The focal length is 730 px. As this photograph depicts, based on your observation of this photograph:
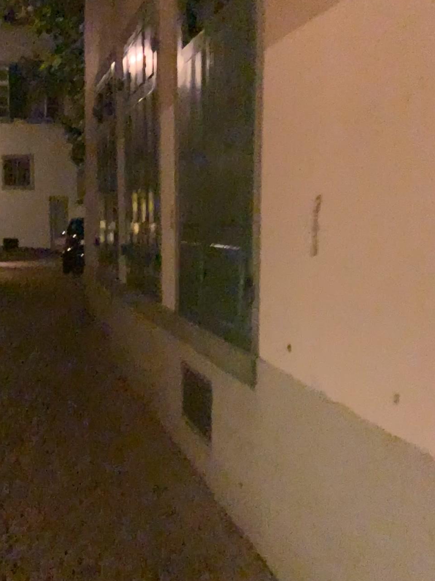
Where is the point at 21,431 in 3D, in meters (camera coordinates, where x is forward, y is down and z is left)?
(4.62, 0.91, 1.27)

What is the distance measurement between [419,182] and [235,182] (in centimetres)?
170

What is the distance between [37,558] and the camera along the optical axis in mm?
3117

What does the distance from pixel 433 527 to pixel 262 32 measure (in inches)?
83.2

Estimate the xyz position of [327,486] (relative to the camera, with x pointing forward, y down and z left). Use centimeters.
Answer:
(255, 68, -38)

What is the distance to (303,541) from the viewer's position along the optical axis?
2.78 metres

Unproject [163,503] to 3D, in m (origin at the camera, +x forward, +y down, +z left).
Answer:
(3.68, 1.09, 0.27)

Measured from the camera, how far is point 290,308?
290cm

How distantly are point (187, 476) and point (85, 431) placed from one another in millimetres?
899

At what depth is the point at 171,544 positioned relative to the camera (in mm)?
3250

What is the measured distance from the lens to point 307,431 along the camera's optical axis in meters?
2.72

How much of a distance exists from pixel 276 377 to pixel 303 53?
1.28 m

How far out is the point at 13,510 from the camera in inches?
142

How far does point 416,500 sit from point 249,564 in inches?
51.5

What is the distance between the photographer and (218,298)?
3892 mm

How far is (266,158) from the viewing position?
312cm

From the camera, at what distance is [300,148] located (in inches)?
107

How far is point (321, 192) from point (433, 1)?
31.7 inches
